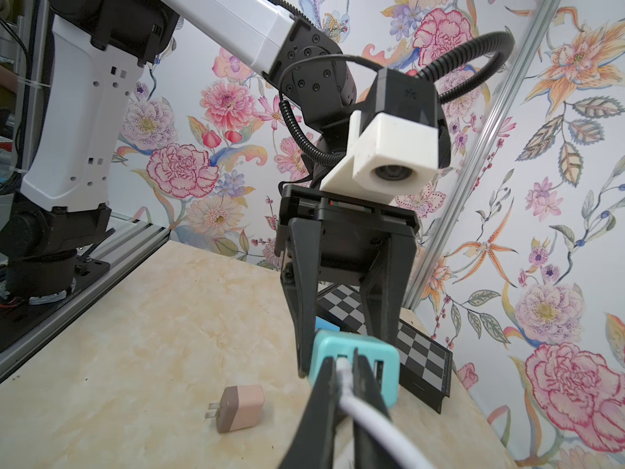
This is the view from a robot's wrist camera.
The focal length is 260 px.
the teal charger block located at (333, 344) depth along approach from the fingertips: 22 mm.
